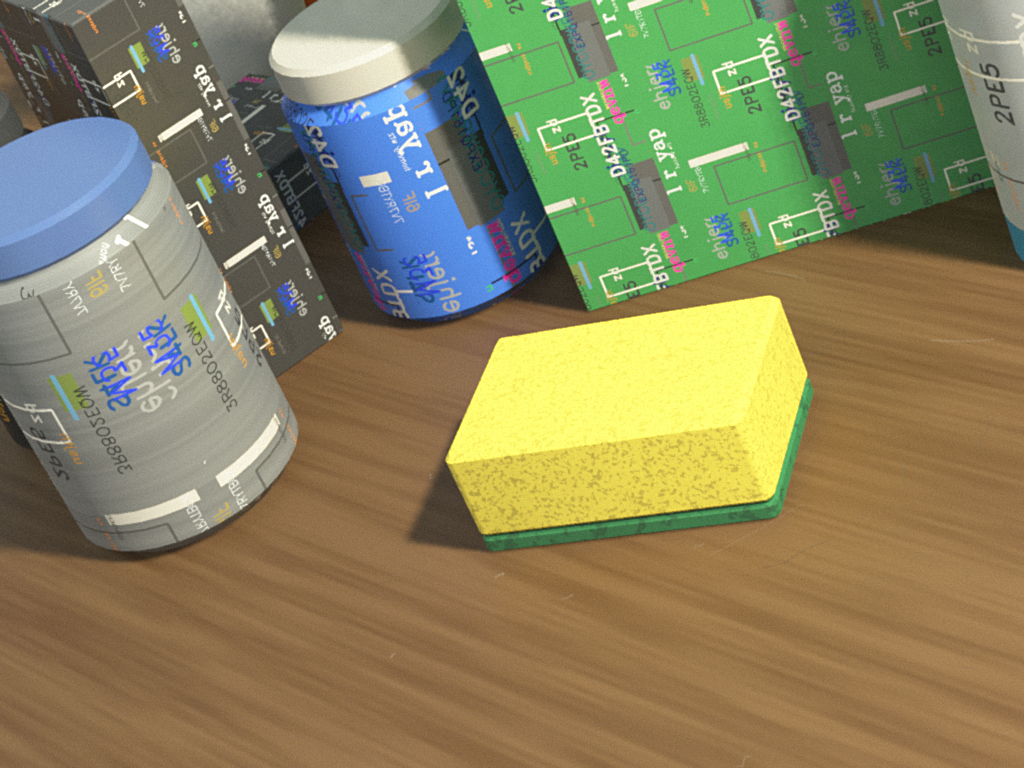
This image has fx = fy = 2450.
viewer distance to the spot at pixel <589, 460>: 726 millimeters
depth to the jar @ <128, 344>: 784 millimeters
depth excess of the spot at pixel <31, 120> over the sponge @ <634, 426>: 477 millimeters
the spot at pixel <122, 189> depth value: 776 millimeters
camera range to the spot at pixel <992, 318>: 764 millimeters
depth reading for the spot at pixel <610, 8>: 791 millimeters
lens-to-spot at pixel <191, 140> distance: 853 millimeters
